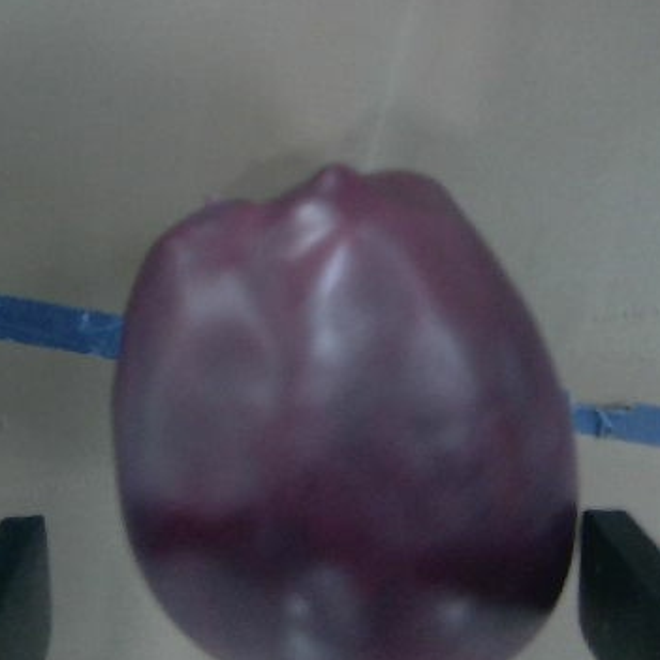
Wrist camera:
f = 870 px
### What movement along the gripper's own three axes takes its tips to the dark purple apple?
Right by 0.005 meters, up by 0.024 meters, back by 0.013 meters.

